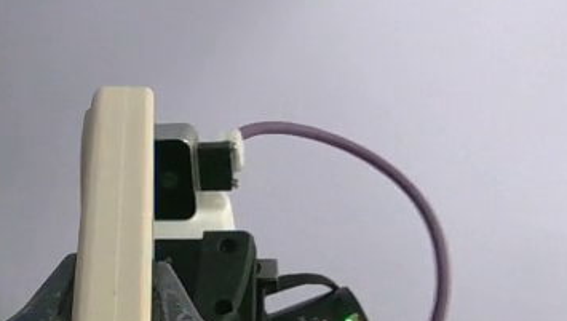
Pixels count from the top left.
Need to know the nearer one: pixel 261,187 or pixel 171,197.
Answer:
pixel 171,197
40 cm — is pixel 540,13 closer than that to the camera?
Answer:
no
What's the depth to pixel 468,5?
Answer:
89.9 cm
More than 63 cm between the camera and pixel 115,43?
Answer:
yes
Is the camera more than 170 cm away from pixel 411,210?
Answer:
no
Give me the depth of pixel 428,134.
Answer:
88.0 cm
